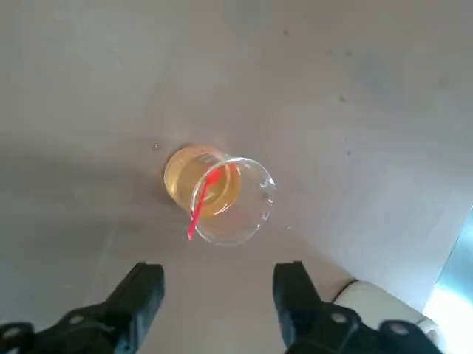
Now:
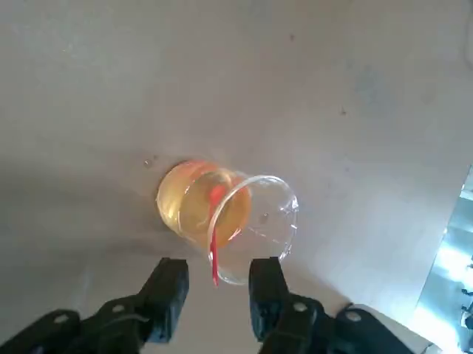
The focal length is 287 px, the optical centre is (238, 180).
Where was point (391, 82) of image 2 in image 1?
[397, 68]
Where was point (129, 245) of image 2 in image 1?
[143, 214]
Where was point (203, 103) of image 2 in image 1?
[202, 97]
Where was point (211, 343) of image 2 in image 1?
[215, 302]
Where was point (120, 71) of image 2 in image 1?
[130, 74]
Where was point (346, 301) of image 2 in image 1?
[349, 277]
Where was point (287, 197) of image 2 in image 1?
[264, 176]
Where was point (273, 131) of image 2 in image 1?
[269, 119]
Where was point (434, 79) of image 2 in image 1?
[452, 61]
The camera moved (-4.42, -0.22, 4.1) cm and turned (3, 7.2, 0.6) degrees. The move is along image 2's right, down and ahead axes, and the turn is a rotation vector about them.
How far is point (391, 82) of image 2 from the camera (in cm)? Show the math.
Match in image 1: (397, 68)
Lens distortion: small
Corrected for the turn = (397, 68) rotated by (-3, -7.2, -0.6) degrees = (349, 89)
Disparity in x = 349 - 391 = -42 px
Pixels from centre = 349 - 238 = 111 px
Depth = (focal length × move right - pixels from centre × move ahead) / disparity = (287 × (-4.42) - 111 × 4.1) / (-42) = (-1268.54 - 455.1) / (-42) = -1723.64 / (-42) = 41.0 cm
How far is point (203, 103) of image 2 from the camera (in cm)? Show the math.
Match in image 1: (202, 97)
Lens distortion: small
Corrected for the turn = (202, 97) rotated by (-3, -7.2, -0.6) degrees = (165, 112)
Disparity in x = 165 - 203 = -38 px
Pixels from centre = 165 - 238 = -73 px
Depth = (focal length × move right - pixels from centre × move ahead) / disparity = (287 × (-4.42) - (-73) × 4.1) / (-38) = (-1268.54 - (-299.3)) / (-38) = -969.24 / (-38) = 25.5 cm
